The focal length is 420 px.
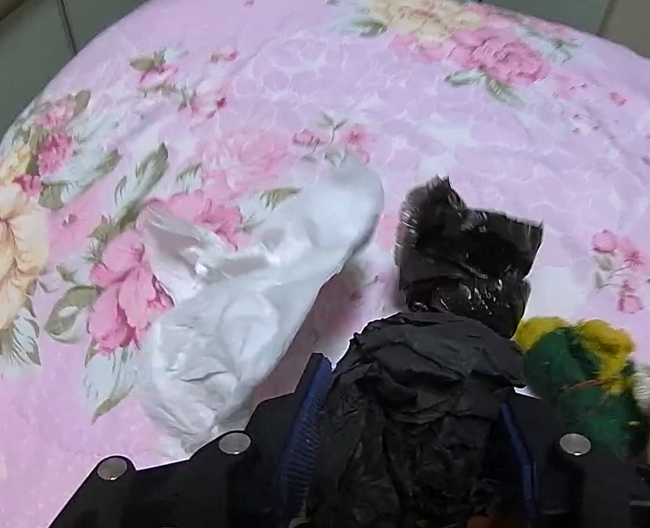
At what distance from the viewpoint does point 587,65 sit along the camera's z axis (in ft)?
0.899

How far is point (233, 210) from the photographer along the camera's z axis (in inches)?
7.26

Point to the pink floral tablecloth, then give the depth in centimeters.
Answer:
[470,98], 23.6 centimeters

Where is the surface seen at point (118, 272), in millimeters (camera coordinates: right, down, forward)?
(-91, 3, 167)

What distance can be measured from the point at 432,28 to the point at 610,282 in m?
0.234

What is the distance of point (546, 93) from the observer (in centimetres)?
24.5

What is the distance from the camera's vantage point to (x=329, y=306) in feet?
0.521

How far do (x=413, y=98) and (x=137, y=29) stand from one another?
9.44 inches

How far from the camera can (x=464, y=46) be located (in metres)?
0.271

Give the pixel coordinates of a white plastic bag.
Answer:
[259,302]

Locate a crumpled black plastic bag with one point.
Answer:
(408,437)

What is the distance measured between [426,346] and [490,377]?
1.6 centimetres

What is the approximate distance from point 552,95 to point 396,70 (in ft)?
0.367

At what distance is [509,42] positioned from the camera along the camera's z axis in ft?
0.920

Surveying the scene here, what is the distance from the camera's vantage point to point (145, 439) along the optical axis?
0.426 ft

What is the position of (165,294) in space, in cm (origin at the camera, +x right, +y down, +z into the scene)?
(-6.5, 1.2, 16.1)

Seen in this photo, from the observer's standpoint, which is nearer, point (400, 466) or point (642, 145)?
point (400, 466)

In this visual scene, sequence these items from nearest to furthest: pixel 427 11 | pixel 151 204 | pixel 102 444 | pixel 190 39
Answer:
1. pixel 102 444
2. pixel 151 204
3. pixel 190 39
4. pixel 427 11

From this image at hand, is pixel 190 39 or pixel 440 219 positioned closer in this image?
pixel 440 219

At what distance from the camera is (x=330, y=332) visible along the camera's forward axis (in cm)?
15.3
